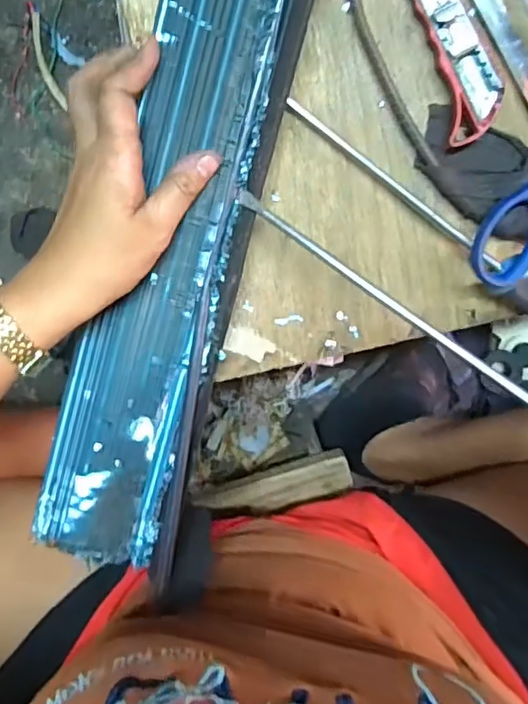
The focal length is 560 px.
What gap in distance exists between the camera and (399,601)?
1.410 ft

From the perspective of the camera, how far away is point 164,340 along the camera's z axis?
0.342 metres

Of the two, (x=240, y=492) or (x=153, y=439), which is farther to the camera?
(x=240, y=492)

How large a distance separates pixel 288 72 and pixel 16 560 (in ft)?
1.330

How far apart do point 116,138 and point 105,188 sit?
0.088ft

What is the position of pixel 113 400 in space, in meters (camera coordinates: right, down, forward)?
(-0.094, 0.026, 0.354)

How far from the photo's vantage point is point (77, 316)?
0.941ft

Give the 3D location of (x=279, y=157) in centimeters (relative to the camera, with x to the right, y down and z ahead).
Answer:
(0.9, -12.2, 33.4)

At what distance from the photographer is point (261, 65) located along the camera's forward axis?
0.286 m

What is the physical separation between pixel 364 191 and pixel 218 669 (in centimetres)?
25.0

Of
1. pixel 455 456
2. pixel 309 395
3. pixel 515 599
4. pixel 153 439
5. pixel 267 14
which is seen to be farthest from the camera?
pixel 309 395

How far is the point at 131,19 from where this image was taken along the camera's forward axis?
296 millimetres

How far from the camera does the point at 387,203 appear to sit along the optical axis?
35.1 cm

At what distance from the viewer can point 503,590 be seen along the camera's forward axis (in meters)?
0.497

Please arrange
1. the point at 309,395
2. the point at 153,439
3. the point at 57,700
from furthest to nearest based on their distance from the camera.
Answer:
the point at 309,395, the point at 153,439, the point at 57,700

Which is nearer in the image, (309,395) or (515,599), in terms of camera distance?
(515,599)

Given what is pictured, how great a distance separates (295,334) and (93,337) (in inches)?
5.01

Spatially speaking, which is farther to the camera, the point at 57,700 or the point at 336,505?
the point at 336,505

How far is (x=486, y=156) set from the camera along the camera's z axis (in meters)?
0.344

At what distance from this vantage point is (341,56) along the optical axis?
1.040ft

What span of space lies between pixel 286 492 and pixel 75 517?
0.258m

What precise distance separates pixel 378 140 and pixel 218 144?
0.105m

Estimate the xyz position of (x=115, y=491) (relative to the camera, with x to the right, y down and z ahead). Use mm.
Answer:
(-94, 80, 371)
